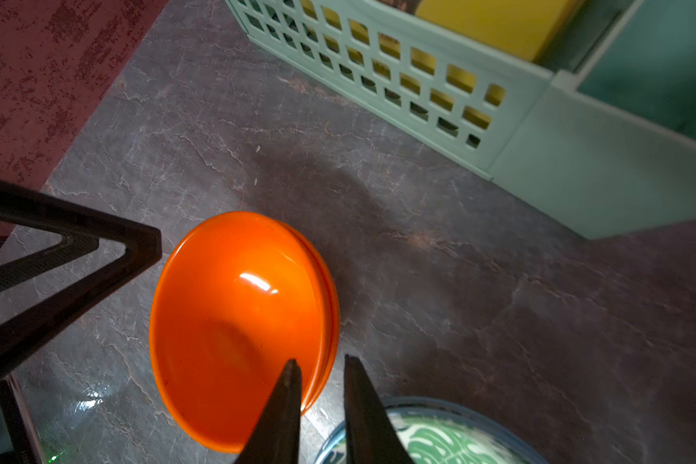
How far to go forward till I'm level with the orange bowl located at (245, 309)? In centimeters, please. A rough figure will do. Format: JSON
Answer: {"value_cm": 7}
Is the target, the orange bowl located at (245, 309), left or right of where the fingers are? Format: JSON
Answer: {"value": "left"}
